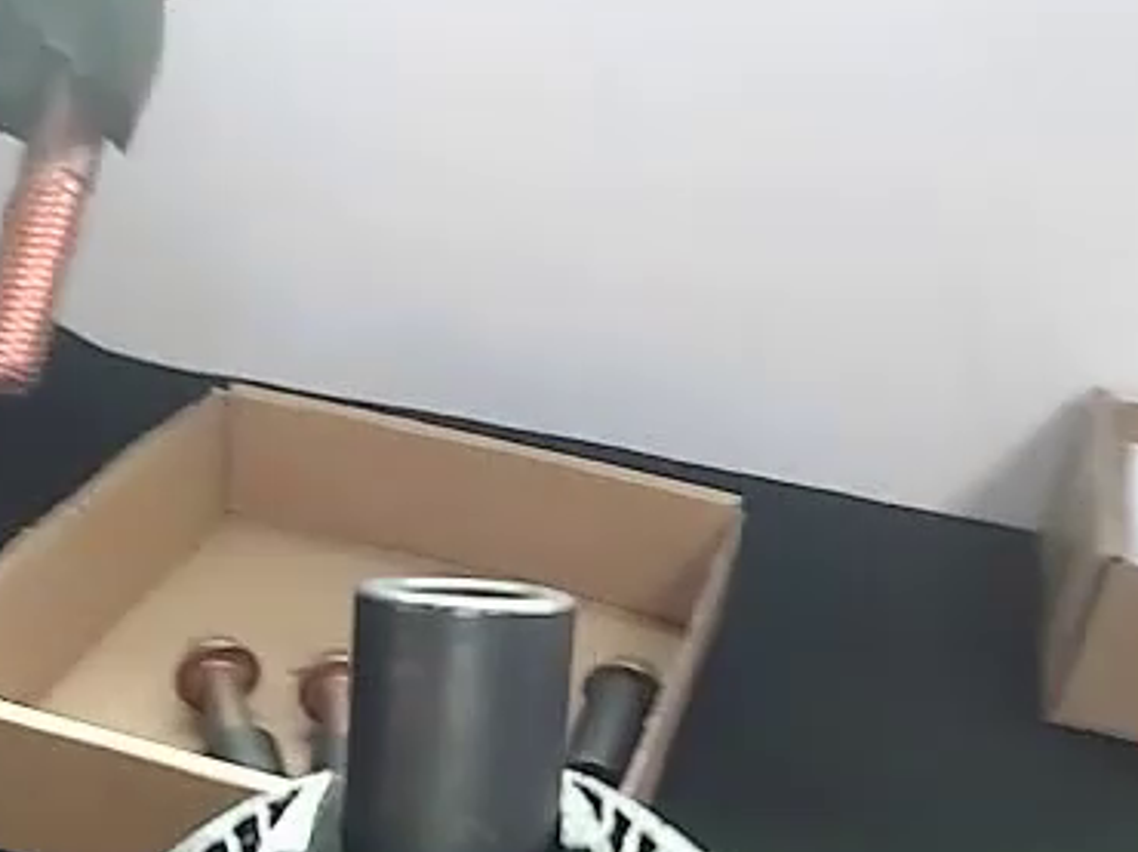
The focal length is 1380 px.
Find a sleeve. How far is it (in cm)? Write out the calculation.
Position in the image: (462, 693)
Endpoints: (346, 800), (555, 815)
Apparent span = √((555 − 346)² + (815 − 800)²) = 210 px
Actual span ≈ 1.8 cm
Distance = focal length × actual span ÷ apparent span = 1380 × 1.8 ÷ 210 = 11.8 cm
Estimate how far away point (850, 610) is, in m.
0.41
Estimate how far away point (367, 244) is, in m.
0.47
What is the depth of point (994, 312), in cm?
42.8
